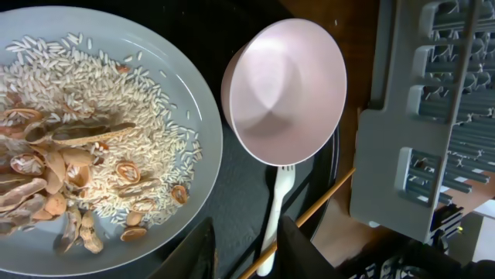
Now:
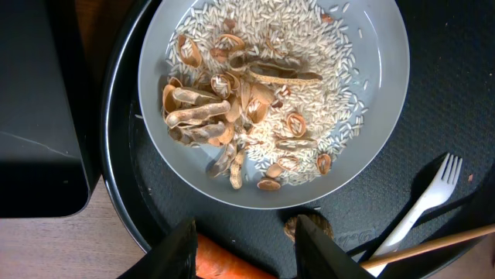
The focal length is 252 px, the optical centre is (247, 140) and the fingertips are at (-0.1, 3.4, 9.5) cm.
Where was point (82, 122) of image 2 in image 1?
out of view
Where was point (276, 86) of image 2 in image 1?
[90, 145]
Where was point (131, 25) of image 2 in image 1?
out of view
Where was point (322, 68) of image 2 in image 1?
[137, 114]
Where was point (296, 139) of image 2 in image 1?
[136, 183]
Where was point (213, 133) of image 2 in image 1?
[35, 208]
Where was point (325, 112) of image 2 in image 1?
[157, 150]
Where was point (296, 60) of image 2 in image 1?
[105, 115]
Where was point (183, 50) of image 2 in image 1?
out of view
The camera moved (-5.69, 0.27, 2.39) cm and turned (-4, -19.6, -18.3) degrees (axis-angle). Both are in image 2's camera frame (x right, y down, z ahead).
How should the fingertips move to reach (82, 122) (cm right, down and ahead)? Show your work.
Match in image 1: out of view, so can't triangulate
Depth by eye ~ 18.0 cm
Right of the camera ~ -12.0 cm
Down from the camera ~ -1.3 cm
Offset = (right, down, depth) - fingertips = (-12.0, -1.3, 18.0) - (-0.1, 3.4, 9.5) = (-11.9, -4.7, 8.5) cm
Would closing now pinch that exact spot? no
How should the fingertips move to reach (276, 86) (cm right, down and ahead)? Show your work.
Match in image 1: (90, 145)
Lens distortion: small
With the camera's turn undone = (90, 145) rotated by (4, 19.6, 18.3) degrees = (198, 97)
Shift in x = 198 - 276 = -78 px
Pixels from centre = 198 - 247 = -49 px
Depth = (focal length * move right - pixels from centre * move ahead) / shift = (252 * (-5.69) - (-49) * 2.39) / (-78) = (-1433.88 - (-117.11)) / (-78) = -1316.77 / (-78) = 16.9 cm
Right of the camera = (x - centre x) * depth / focal length = (276 - 247) * 16.9 / 252 = 1.9 cm
Down from the camera = (y - centre y) * depth / focal length = (86 - 140) * 16.9 / 252 = -3.6 cm
Offset = (right, down, depth) - fingertips = (1.9, -3.6, 16.9) - (-0.1, 3.4, 9.5) = (2.0, -7.0, 7.4) cm
Would closing now pinch that exact spot? no
